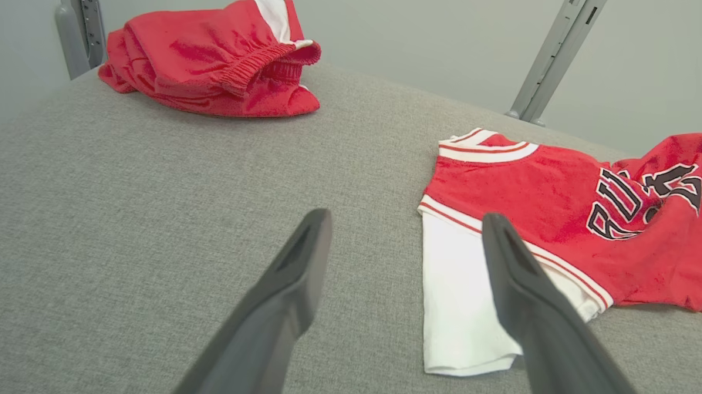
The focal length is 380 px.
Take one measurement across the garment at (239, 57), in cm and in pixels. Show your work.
Physical size ≈ 18.4 cm
Endpoints: (109, 57), (318, 57)
Apparent size = 318 − 109 = 209 px
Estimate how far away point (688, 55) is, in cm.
79.5
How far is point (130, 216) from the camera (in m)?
0.238
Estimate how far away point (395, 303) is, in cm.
24.4
